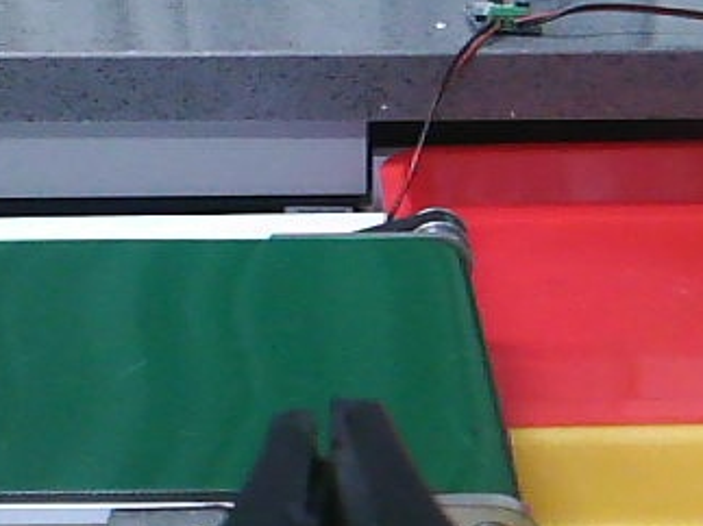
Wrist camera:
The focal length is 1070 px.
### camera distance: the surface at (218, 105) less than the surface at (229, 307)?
No.

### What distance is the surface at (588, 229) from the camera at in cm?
57.9 centimeters.

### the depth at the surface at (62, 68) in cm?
55.2 centimeters.

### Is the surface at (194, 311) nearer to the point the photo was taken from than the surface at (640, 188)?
Yes.

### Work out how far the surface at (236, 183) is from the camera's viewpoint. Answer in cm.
60.5 centimeters.

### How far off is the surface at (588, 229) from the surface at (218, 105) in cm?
20.9 centimeters.

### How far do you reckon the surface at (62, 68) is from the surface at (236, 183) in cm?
11.6 centimeters.

